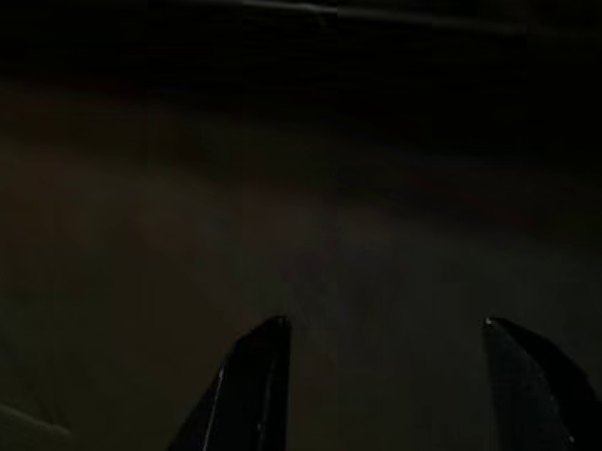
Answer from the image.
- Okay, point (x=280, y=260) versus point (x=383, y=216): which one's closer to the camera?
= point (x=383, y=216)
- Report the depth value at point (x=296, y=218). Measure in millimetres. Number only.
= 337
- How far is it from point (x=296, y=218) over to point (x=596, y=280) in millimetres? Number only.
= 158
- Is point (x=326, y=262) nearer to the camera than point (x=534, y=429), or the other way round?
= point (x=534, y=429)
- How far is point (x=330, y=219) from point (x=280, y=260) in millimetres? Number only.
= 52
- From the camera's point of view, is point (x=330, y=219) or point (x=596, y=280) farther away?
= point (x=330, y=219)
